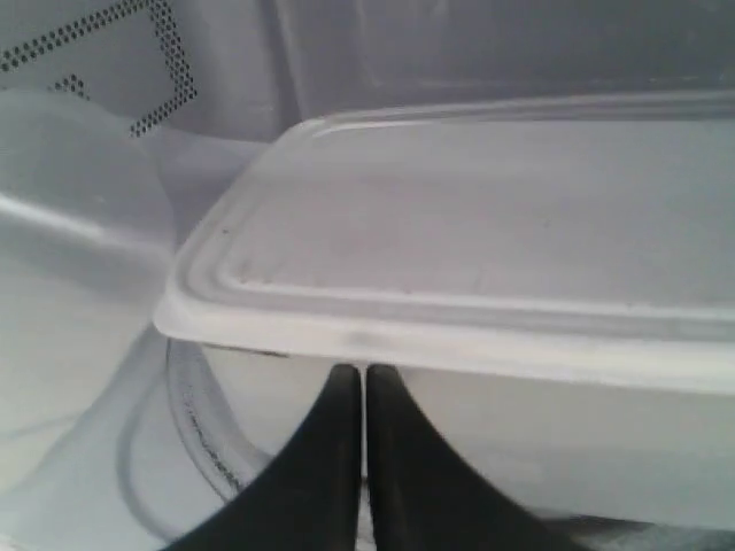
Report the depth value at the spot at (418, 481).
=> 74 mm
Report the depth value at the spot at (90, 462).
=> 191 mm
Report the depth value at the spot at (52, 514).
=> 177 mm
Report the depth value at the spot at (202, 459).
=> 186 mm
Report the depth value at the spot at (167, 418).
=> 201 mm
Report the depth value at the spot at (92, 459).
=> 192 mm
